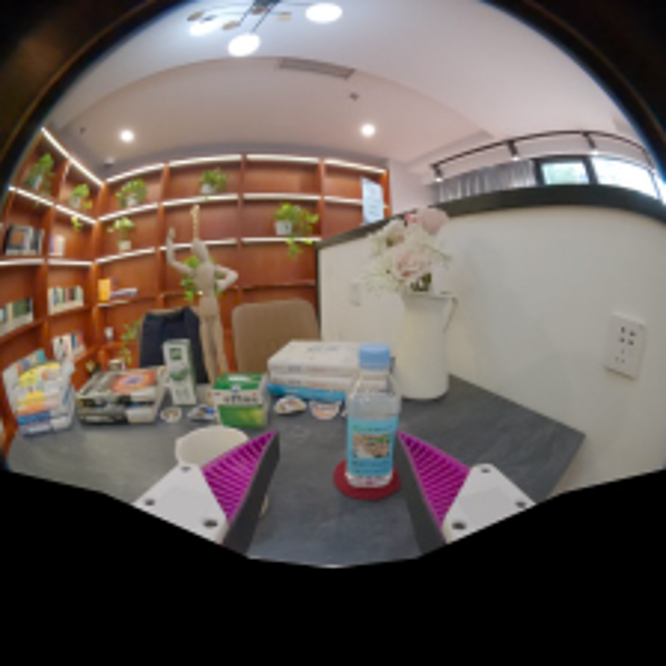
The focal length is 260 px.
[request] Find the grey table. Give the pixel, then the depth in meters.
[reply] (328, 521), 0.22 m
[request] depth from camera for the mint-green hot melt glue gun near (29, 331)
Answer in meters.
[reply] I can't see the mint-green hot melt glue gun here.
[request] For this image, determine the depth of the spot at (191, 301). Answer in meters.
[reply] ~2.17 m
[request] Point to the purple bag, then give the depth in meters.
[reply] The camera can't see the purple bag from here.
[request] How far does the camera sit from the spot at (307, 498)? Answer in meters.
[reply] ~0.25 m
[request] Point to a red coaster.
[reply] (367, 495)
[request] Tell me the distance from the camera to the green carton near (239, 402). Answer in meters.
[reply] ~0.38 m
